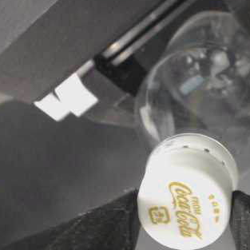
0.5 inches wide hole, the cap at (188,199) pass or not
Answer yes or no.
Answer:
No.
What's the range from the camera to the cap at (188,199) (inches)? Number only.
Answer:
6.2
